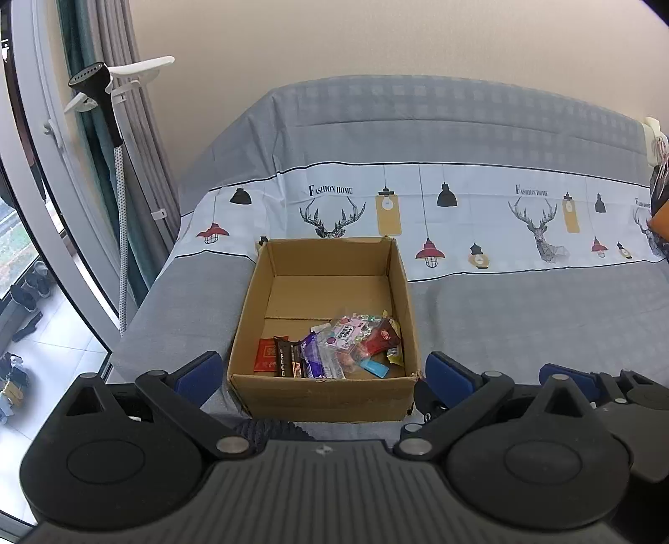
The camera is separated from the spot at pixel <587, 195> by 74.2 centimeters.
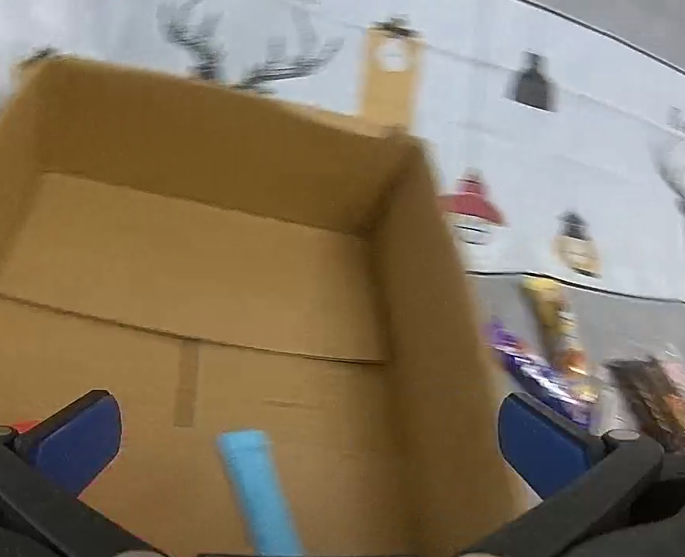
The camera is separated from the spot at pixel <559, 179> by 61.0 centimeters.
